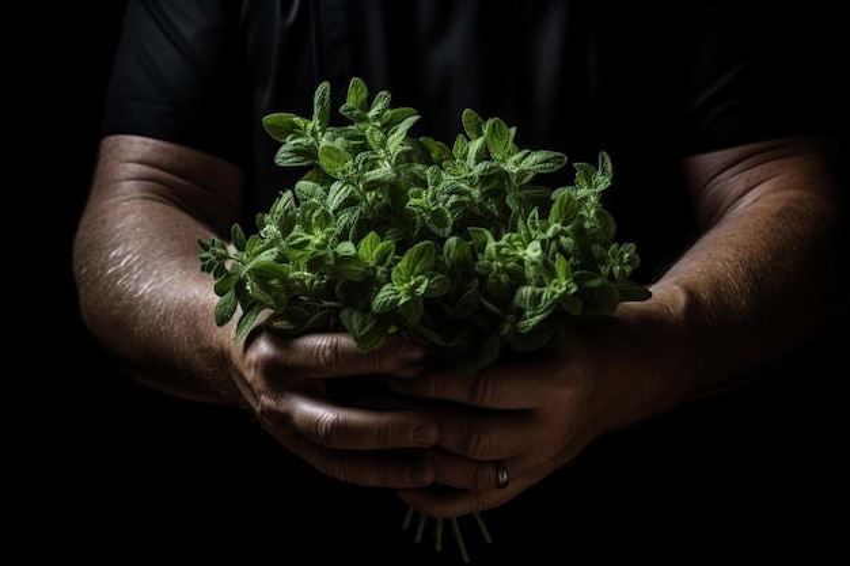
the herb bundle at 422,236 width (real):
0.250 m
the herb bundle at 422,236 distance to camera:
1.024 m
